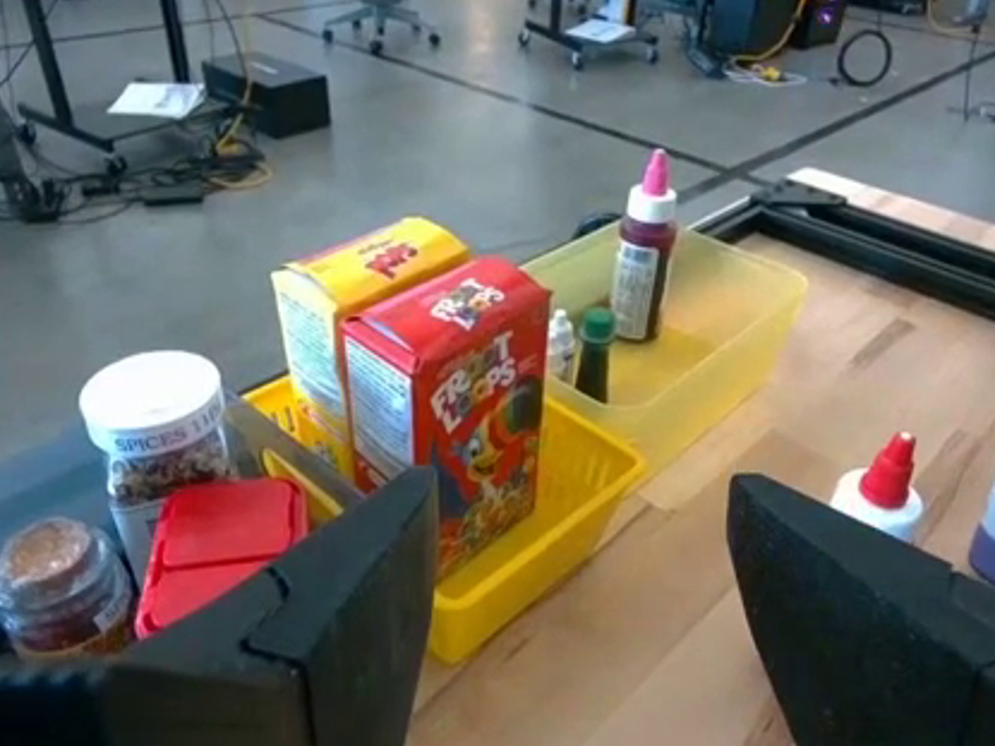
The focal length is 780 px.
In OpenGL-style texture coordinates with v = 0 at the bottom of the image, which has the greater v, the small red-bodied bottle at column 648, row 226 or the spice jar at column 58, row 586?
the small red-bodied bottle

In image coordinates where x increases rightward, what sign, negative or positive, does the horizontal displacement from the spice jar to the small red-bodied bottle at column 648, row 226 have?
positive

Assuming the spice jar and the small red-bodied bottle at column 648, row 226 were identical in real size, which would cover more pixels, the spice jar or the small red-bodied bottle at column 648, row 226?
the spice jar

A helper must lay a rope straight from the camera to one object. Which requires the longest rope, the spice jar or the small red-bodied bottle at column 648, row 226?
the small red-bodied bottle

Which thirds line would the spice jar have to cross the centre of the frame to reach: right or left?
right

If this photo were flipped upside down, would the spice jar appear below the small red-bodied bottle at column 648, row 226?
no

